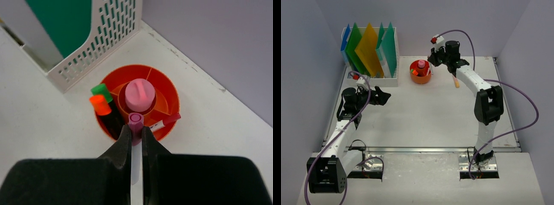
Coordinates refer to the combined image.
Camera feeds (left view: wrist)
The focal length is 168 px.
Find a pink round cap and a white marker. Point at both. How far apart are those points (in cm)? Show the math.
Pink round cap: at (139, 94), depth ≈ 22.5 cm
White marker: at (135, 120), depth ≈ 13.1 cm
Gap across the image ≈ 2.5 cm
Depth gap = 22.5 - 13.1 = 9.4 cm
Distance = sqrt(gap across the image^2 + depth gap^2) = sqrt(2.5^2 + 9.4^2) = 9.7 cm
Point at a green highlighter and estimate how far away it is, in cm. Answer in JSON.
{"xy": [101, 89], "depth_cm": 27.3}
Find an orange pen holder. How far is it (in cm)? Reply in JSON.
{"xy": [166, 85], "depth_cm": 32.4}
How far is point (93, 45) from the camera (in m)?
0.35
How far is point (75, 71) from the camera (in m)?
0.36
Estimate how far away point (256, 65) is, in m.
0.30
